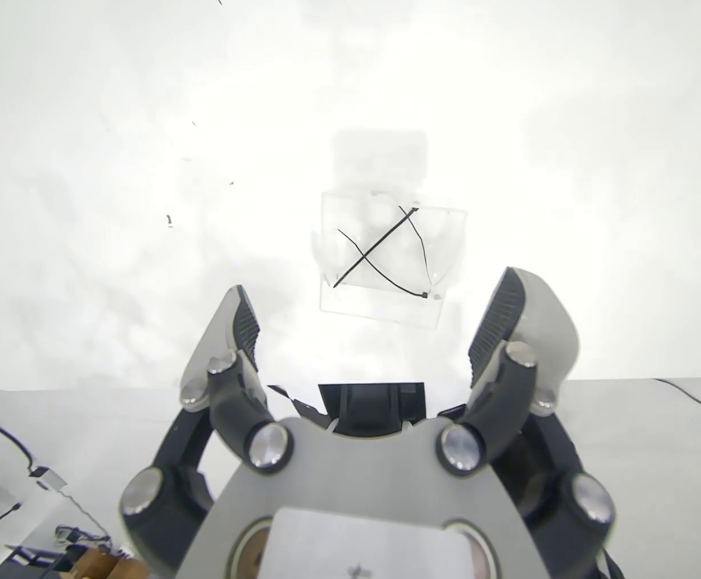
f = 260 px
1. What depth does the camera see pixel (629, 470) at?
Around 1237 millimetres.
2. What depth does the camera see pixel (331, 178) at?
Around 194 millimetres.
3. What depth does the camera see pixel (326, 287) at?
Around 247 millimetres.
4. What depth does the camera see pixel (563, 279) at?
Around 197 millimetres.
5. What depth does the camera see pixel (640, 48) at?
Around 120 millimetres.
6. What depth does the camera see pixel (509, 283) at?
Around 92 millimetres.
